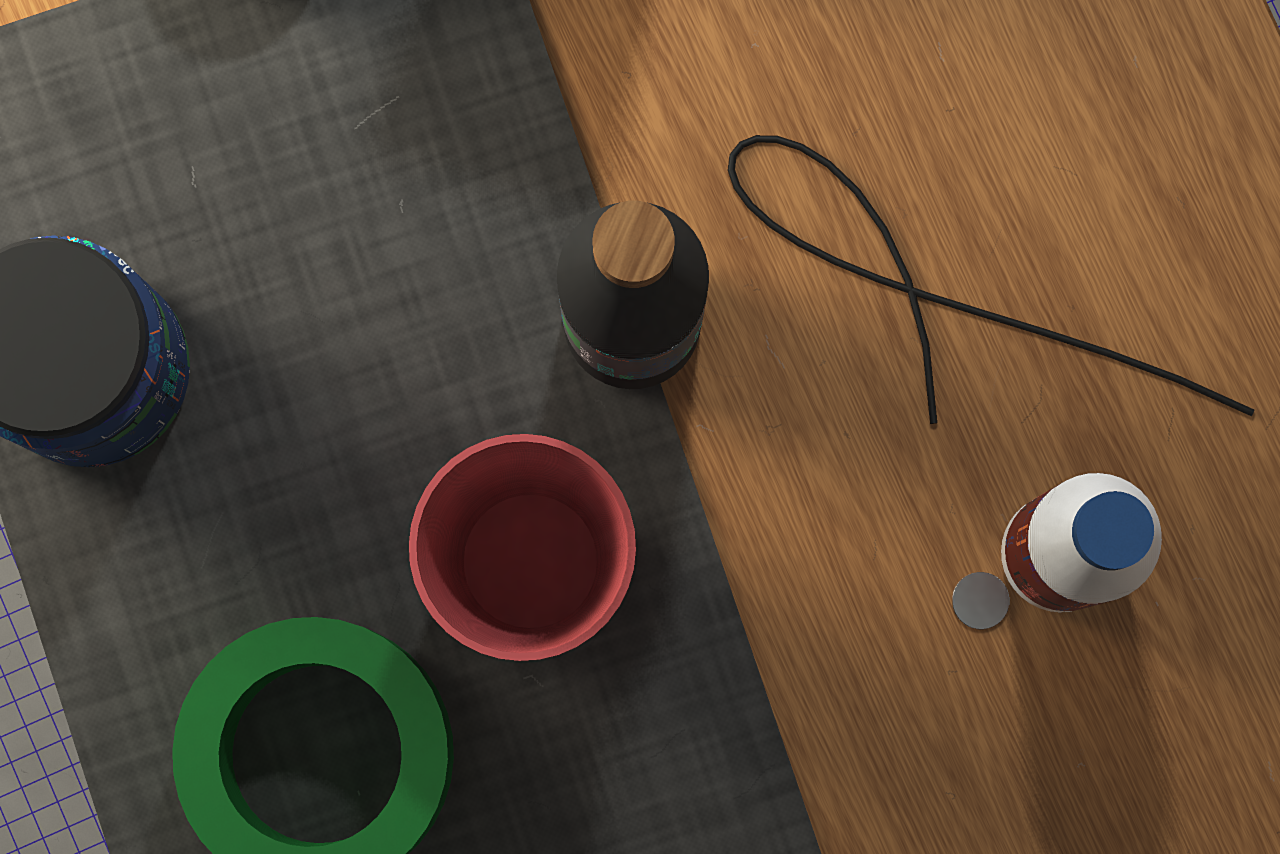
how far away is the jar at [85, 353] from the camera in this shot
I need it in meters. ~1.30 meters
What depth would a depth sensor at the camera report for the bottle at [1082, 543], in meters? ~1.26 meters
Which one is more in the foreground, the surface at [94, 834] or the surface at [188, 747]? the surface at [188, 747]
